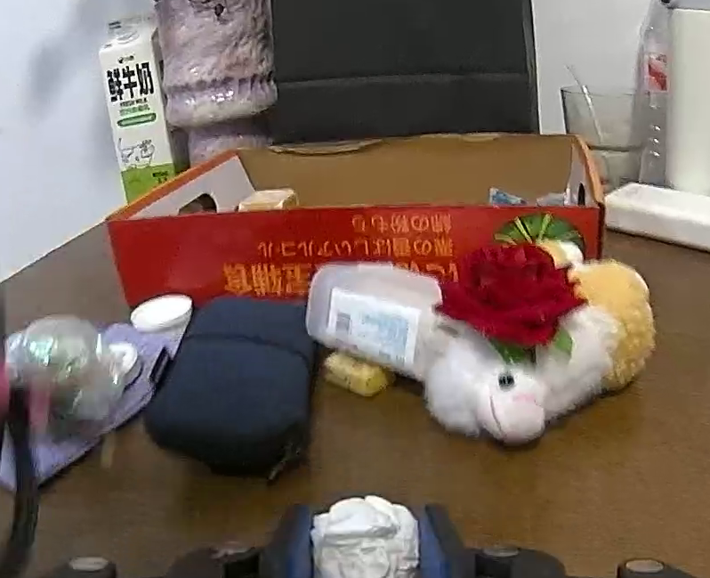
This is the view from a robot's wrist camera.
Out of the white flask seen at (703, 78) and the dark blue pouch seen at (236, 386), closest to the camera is the dark blue pouch.
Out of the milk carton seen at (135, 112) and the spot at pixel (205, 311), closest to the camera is the spot at pixel (205, 311).
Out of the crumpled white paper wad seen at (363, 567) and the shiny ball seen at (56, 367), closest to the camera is the crumpled white paper wad.
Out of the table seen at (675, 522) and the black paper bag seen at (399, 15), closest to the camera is the table.
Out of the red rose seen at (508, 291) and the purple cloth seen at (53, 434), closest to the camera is the red rose.
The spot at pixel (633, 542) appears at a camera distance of 0.215 metres.
